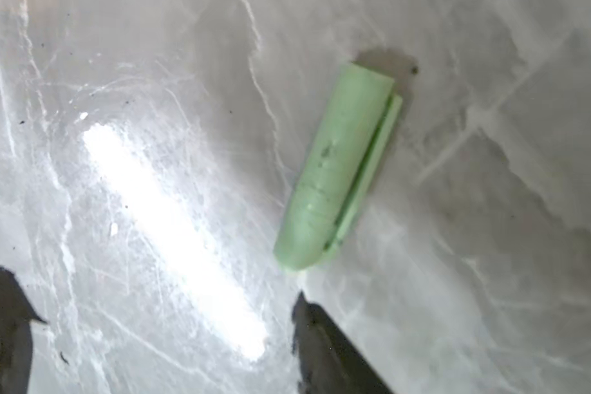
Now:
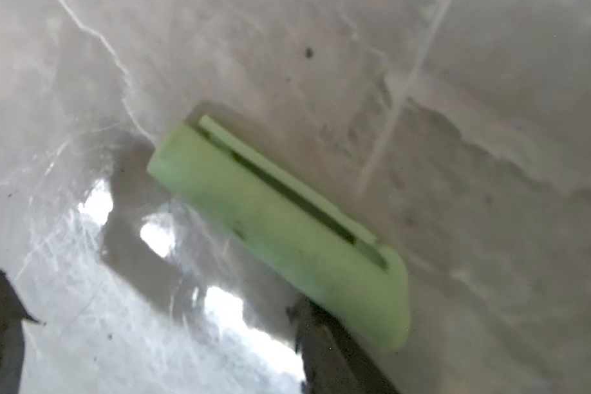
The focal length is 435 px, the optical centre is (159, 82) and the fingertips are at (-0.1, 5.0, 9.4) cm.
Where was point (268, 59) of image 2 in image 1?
[380, 65]
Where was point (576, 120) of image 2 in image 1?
out of view
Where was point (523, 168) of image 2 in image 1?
[545, 202]
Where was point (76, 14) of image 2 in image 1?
out of view
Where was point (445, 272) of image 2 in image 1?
[461, 257]
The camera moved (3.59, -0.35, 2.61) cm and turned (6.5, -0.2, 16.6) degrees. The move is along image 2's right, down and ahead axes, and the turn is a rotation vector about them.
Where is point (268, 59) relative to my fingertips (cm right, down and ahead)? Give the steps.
Same point in image 1: (380, 65)
Lens distortion: small
Corrected for the turn = (380, 65) rotated by (-6.5, 0.2, -16.6) degrees = (374, 51)
Disparity in x = 374 - 268 = 106 px
Pixels from centre = 374 - 159 = 215 px
Depth = (focal length * move right - pixels from centre * move ahead) / disparity = (435 * 3.59 - 215 * 2.61) / 106 = (1561.65 - 561.15) / 106 = 1000.5 / 106 = 9.4 cm
Right of the camera = (x - centre x) * depth / focal length = (268 - 159) * 9.4 / 435 = 2.4 cm
Down from the camera = (y - centre y) * depth / focal length = (59 - 82) * 9.4 / 435 = -0.5 cm
From the fingertips = (right, down, depth) - fingertips = (2.4, -0.5, 9.4) - (-0.1, 5.0, 9.4) = (2.5, -5.5, 0.0) cm
If I closed now, would that point be between the fingertips? no
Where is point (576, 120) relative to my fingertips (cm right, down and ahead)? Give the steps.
Same point in image 1: out of view, so can't triangulate
Depth by eye ~ 7.8 cm
Right of the camera = (x - centre x) * depth / focal length = (576 - 159) * 7.8 / 435 = 7.5 cm
Down from the camera = (y - centre y) * depth / focal length = (120 - 82) * 7.8 / 435 = 0.7 cm
From the fingertips = (right, down, depth) - fingertips = (7.5, 0.7, 7.8) - (-0.1, 5.0, 9.4) = (7.6, -4.3, -1.6) cm
If I closed now, would that point be between the fingertips? no
